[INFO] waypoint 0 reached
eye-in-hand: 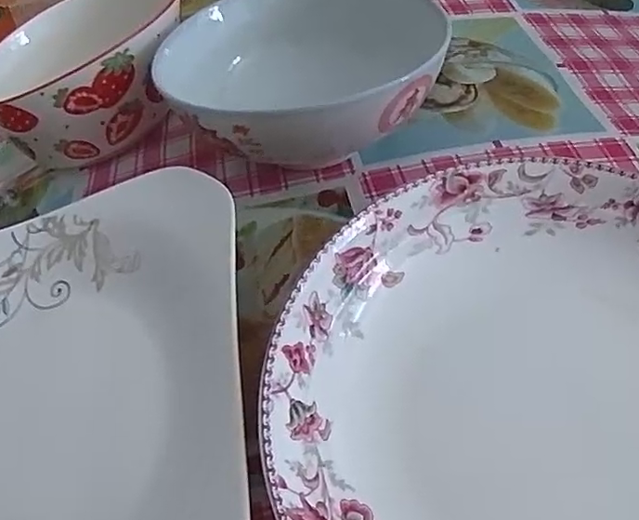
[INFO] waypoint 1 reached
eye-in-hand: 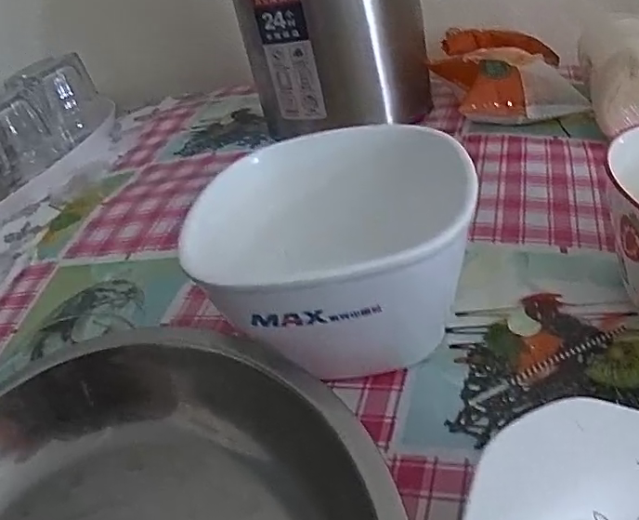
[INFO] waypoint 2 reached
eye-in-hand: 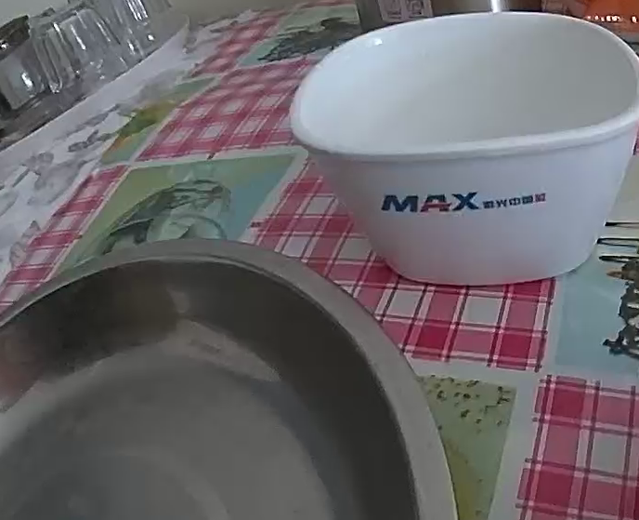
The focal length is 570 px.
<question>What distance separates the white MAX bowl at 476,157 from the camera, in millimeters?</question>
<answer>137</answer>
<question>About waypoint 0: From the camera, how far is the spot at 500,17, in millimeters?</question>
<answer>313</answer>
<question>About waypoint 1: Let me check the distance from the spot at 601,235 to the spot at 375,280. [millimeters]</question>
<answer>152</answer>
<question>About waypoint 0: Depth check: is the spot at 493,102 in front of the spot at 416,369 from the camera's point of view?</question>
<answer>Nope</answer>
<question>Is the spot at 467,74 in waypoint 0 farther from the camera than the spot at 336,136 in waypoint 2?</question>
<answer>Yep</answer>
